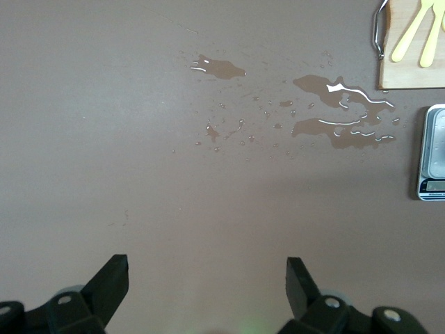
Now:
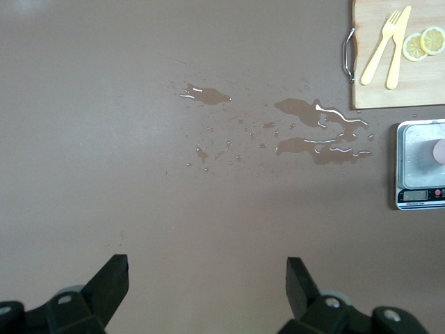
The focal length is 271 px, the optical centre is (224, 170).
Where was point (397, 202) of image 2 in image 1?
[419, 191]
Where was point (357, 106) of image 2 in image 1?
[384, 86]
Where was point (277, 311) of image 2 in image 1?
[284, 298]
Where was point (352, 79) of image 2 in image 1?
[382, 55]
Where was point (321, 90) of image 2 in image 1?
[345, 66]
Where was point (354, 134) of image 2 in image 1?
[378, 117]
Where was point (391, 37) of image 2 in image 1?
[431, 7]
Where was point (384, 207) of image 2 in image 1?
[404, 196]
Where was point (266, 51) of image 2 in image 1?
[287, 21]
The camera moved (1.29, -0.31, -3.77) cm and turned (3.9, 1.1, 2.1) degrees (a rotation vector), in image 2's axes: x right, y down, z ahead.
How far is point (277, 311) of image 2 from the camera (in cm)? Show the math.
In image 1: (284, 298)
Lens distortion: small
Without the rotation = (284, 298) rotated by (-3.9, -1.1, -2.1) degrees = (286, 318)
Shift in x = 286 - 277 = 9 px, too small to triangulate
Depth by eye ≈ 67.4 cm
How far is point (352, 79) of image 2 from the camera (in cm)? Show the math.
In image 1: (382, 55)
Lens distortion: small
Without the rotation = (382, 55) rotated by (-3.9, -1.1, -2.1) degrees = (367, 72)
Shift in x = 367 - 352 = 15 px
Pixels from centre = 367 - 224 = 143 px
Depth = (focal length · move right - pixels from centre · move ahead) / shift = (271 · 1.29 - 143 · (-3.77)) / 15 = (349.59 - (-539.11)) / 15 = 888.7 / 15 = 59.2 cm
